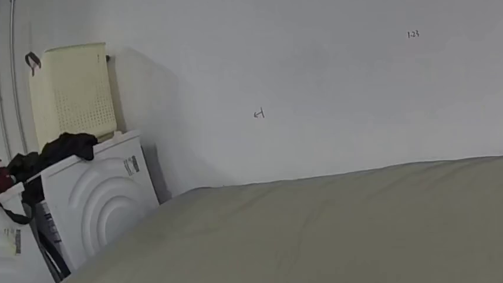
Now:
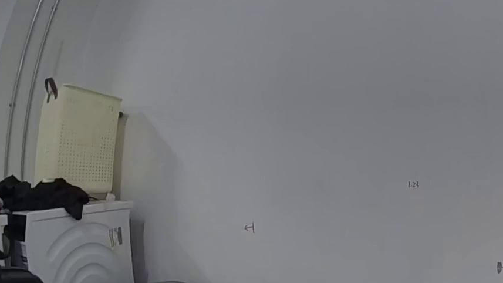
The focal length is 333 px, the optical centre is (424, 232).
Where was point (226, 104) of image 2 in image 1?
[210, 8]
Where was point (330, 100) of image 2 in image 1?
out of view
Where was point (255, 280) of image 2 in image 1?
[274, 163]
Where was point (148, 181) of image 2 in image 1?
[150, 106]
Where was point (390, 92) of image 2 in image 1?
out of view
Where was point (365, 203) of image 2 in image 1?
[368, 61]
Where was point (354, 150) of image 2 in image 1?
[347, 13]
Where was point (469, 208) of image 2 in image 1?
[473, 49]
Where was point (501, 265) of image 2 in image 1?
out of view
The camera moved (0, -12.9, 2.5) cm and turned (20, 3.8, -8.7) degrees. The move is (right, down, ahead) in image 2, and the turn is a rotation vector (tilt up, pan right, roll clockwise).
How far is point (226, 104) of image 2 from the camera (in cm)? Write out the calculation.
In image 1: (210, 8)
Lens distortion: too large to triangulate
Depth ≈ 114.5 cm
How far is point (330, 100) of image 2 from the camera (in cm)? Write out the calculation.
In image 1: out of view, so can't triangulate
Depth ≈ 114.6 cm
